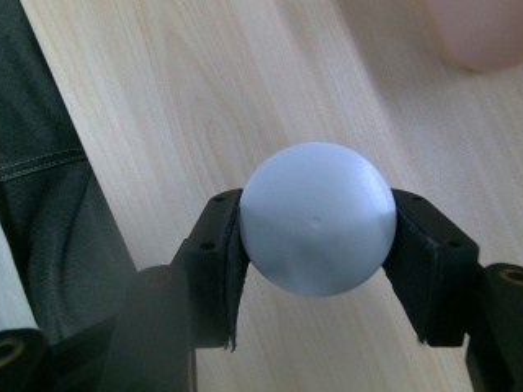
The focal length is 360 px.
Measure the width of the ball near 317,203 from the image. Roughly is fine.
Answer: It's about 40 millimetres across.
